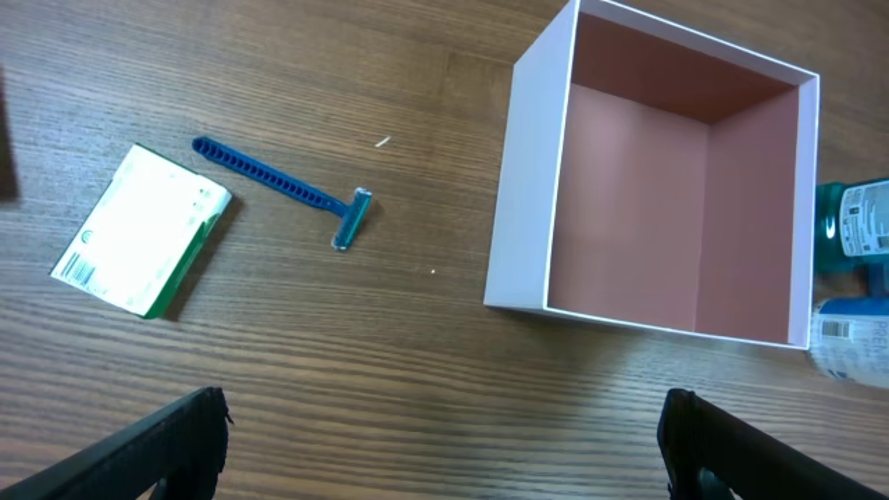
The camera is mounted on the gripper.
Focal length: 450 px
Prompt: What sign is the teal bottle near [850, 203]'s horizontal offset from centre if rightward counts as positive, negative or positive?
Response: positive

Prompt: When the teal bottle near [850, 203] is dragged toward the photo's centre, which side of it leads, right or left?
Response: left

